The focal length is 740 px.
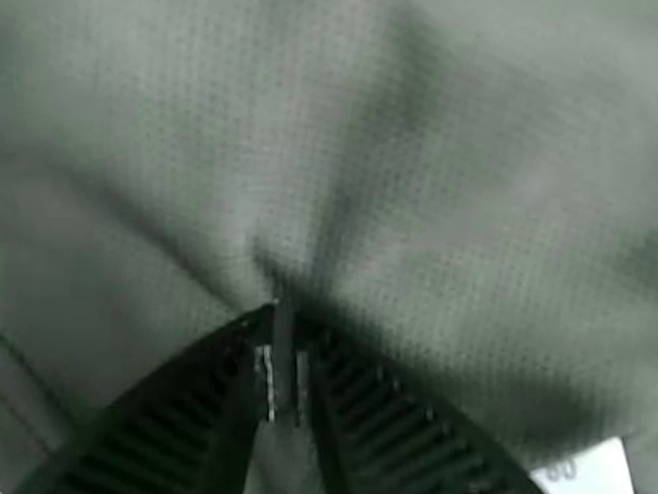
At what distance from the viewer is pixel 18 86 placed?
0.403ft

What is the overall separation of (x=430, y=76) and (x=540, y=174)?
2.7 centimetres

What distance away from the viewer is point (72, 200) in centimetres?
13.3

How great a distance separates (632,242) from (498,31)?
0.155ft

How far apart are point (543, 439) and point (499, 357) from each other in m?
0.021

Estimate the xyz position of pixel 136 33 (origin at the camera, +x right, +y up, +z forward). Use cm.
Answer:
(-3.2, 3.5, 11.9)

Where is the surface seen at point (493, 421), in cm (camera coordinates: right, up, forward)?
(3.3, -3.5, 14.9)

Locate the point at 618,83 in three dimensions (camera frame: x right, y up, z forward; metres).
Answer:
(0.050, 0.028, 0.127)

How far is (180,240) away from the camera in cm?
13.3

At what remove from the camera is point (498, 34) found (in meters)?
0.123

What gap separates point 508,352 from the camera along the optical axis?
0.141 meters

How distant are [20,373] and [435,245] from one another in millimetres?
86

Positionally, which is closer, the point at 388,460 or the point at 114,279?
the point at 388,460

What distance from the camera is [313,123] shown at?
128 mm

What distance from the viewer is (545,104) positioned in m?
0.127

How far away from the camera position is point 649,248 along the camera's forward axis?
0.139 metres

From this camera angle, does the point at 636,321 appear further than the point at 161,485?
Yes

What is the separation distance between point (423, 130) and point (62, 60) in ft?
0.204

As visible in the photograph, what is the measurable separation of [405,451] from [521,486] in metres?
0.016

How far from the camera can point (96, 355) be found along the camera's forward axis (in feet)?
0.480

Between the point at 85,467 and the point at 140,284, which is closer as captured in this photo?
the point at 85,467
